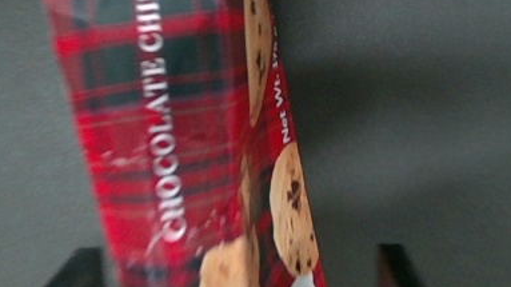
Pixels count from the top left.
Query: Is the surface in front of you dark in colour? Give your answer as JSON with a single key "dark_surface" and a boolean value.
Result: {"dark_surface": true}
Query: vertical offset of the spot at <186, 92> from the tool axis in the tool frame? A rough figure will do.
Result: Looking through the wrist camera, the vertical separation between the gripper's forward line and the spot at <186, 92> is 6cm up.
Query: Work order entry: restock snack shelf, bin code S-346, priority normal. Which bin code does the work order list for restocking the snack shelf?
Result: S-346
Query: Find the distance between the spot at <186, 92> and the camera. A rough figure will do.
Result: The camera sees the spot at <186, 92> at a depth of 10cm.
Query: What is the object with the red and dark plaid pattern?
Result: A package of chocolate chip cookies
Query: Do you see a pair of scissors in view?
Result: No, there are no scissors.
